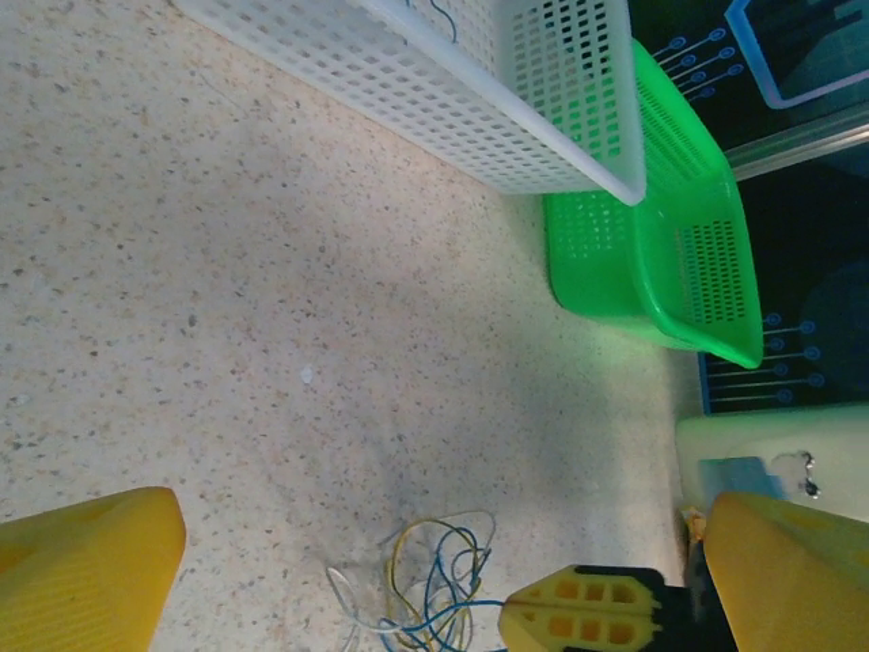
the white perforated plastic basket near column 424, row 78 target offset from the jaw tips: left by 1 centimetre / up by 6 centimetres / forward by 22 centimetres
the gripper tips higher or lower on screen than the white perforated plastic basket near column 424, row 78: lower
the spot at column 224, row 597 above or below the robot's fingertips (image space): below
